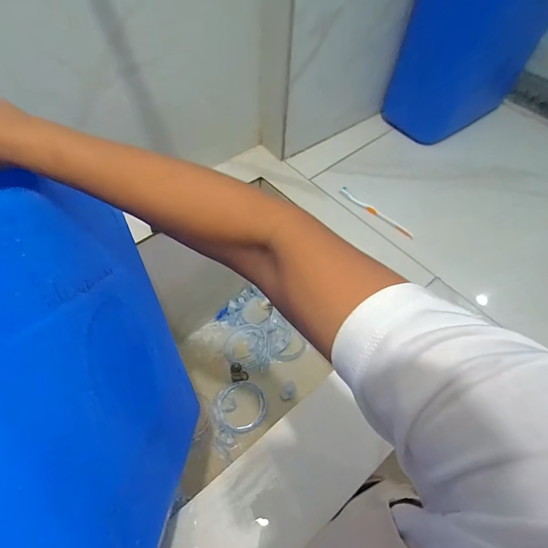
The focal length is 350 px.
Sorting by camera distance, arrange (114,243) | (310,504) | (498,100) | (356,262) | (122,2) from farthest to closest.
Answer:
(498,100) → (122,2) → (310,504) → (114,243) → (356,262)

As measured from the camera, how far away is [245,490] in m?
0.44

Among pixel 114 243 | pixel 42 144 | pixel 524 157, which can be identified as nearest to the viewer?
pixel 42 144

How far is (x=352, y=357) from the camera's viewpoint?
0.599ft

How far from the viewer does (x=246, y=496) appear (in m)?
0.43

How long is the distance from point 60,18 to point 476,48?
31.89 inches

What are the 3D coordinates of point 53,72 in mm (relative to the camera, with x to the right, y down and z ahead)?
(-311, -284, 501)

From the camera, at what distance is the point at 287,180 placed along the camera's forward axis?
75.1cm

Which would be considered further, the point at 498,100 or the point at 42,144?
the point at 498,100

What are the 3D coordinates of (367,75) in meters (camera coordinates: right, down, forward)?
(0.199, -0.425, 0.768)

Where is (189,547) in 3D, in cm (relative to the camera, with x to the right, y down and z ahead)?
(-9.9, 32.0, 39.8)

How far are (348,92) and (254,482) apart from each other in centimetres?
76.6

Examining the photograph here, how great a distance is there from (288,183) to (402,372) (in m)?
0.63

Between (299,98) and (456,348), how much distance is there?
675mm

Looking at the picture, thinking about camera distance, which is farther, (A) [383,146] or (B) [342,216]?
(A) [383,146]

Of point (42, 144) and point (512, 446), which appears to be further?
point (42, 144)

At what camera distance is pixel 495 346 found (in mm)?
156

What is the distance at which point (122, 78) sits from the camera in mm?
534

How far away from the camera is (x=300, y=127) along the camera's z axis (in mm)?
762

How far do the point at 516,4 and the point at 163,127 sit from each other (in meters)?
0.71

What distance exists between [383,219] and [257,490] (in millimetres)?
517

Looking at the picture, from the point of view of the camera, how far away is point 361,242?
715mm

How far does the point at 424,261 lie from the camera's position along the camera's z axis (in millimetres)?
1079
